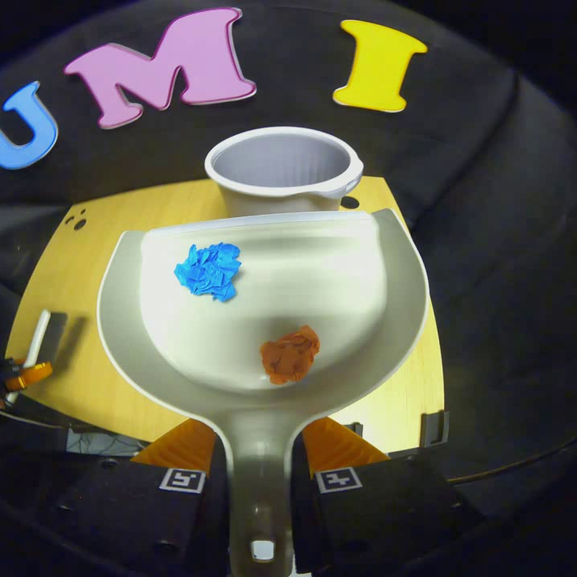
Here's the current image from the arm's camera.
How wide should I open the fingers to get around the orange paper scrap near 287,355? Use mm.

Roughly 35 mm

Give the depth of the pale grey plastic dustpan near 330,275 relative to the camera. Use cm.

Roughly 16.6 cm

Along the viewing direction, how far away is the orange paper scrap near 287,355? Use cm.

Roughly 14.5 cm

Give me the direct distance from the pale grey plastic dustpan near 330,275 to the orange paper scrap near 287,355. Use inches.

Roughly 2.6 in

